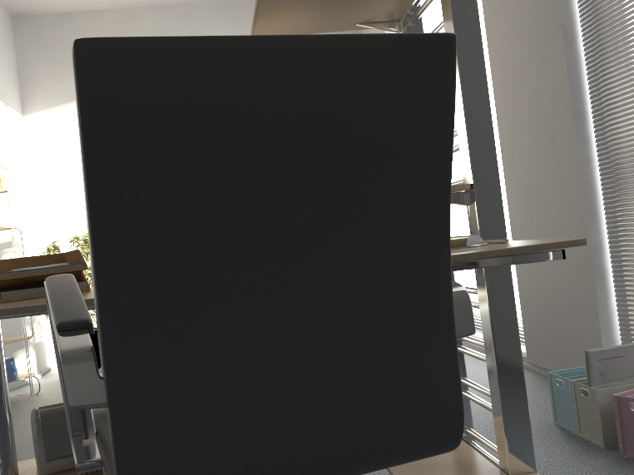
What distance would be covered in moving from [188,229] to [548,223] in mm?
2801

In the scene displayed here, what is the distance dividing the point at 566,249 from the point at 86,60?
2829mm

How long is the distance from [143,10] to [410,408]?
6017 mm

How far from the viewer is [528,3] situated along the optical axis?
131 inches

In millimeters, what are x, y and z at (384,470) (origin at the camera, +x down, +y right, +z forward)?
(779, 227, 2475)

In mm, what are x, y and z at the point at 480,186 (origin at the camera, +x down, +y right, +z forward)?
(-130, 418, 1888)

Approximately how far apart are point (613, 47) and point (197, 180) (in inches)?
96.2

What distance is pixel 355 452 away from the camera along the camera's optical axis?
39.3 inches

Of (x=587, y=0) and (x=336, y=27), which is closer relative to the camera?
(x=336, y=27)

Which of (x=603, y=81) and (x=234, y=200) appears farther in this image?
(x=603, y=81)

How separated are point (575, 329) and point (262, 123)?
2.73m

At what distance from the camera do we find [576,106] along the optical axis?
3066 mm

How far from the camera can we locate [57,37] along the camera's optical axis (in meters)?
6.28

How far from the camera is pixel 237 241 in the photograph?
36.2 inches

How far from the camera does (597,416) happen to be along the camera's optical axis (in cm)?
244

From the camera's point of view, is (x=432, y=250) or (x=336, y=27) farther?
(x=336, y=27)

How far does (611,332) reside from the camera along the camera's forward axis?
3.07 meters

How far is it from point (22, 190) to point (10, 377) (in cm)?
180

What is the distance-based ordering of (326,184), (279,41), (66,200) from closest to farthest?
(279,41) → (326,184) → (66,200)

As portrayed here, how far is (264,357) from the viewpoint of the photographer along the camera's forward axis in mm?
948

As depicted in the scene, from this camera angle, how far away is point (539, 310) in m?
3.63

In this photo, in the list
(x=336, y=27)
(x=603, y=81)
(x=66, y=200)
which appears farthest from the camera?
(x=66, y=200)

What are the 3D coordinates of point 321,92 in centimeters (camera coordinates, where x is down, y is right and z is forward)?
(-18, 1, 91)
